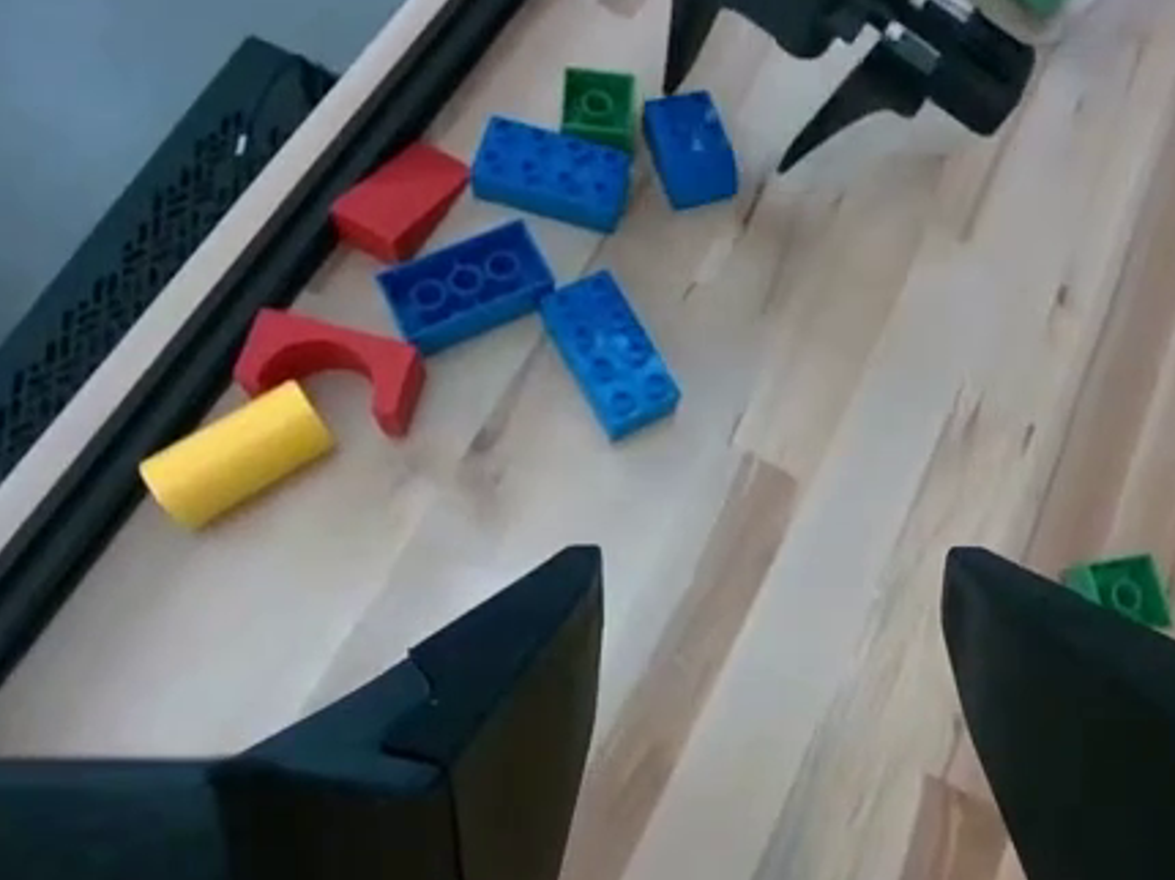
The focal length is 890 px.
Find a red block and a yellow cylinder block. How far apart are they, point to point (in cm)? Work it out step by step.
Red block: pixel (389, 214), depth ≈ 36.0 cm
Yellow cylinder block: pixel (266, 438), depth ≈ 32.0 cm
Gap across the image ≈ 9.6 cm
Depth gap = 36.0 - 32.0 = 4.0 cm
Total distance = √(gap across the image² + depth gap²) = √(9.6² + 4.0²) = 10.4 cm
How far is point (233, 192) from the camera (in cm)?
66.0
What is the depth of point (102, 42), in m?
1.315
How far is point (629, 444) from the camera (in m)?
0.369
